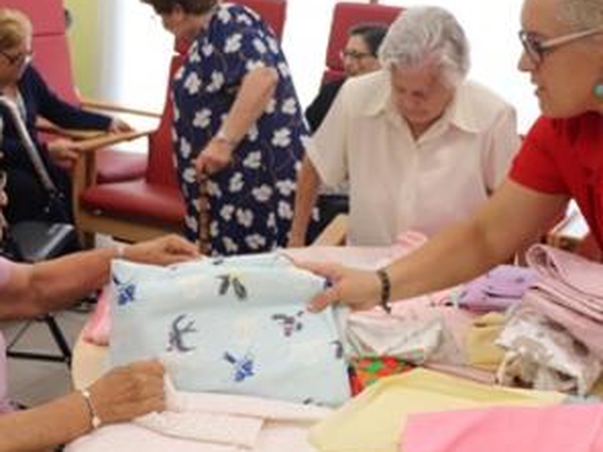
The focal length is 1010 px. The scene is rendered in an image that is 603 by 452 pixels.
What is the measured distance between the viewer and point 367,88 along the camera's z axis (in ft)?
7.73

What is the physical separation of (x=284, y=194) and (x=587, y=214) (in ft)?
4.78

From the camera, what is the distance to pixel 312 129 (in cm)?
372

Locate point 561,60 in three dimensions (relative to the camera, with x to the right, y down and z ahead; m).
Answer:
(0.38, -0.24, 1.49)

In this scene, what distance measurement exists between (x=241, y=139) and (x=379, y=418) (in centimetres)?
175

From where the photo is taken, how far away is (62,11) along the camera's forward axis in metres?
4.63

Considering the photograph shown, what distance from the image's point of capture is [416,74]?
216cm

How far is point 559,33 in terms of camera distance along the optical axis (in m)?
1.48

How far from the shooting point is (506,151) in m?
2.26

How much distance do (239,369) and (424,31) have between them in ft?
3.28

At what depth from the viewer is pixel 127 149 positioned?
4689mm

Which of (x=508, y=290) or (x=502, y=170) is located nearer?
(x=508, y=290)

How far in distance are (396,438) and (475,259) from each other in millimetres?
604

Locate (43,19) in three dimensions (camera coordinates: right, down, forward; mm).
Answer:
(-1165, -934, 4506)

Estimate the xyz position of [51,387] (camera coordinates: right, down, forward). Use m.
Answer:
(-0.78, 0.51, 3.11)

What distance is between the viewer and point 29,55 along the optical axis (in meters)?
3.67

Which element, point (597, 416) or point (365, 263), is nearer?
point (597, 416)

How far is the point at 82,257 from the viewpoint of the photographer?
72.6 inches

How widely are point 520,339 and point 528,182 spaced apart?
365mm

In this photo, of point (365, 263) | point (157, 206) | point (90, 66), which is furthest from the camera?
point (90, 66)

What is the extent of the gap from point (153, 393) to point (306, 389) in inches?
8.5

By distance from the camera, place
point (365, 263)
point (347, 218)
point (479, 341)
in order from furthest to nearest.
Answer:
point (347, 218)
point (365, 263)
point (479, 341)

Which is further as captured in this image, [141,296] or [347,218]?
[347,218]
